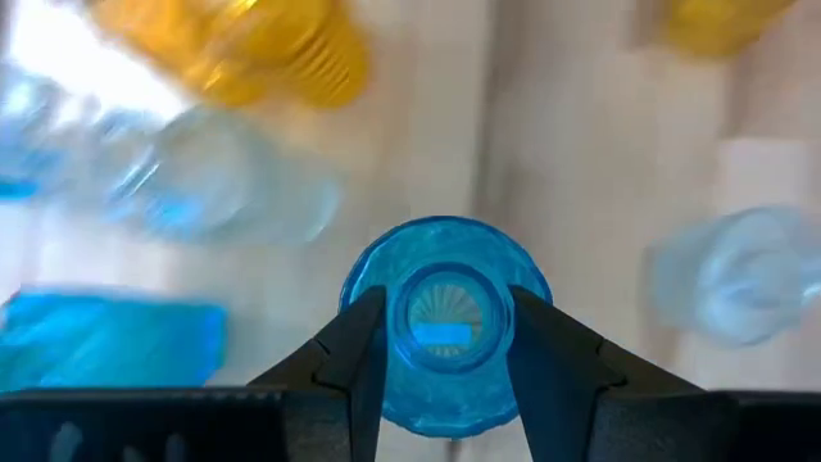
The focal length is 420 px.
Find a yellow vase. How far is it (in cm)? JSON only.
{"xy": [237, 46], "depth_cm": 19.2}
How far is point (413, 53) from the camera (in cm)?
25.6
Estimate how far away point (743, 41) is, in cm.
22.9
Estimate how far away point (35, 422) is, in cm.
3.4
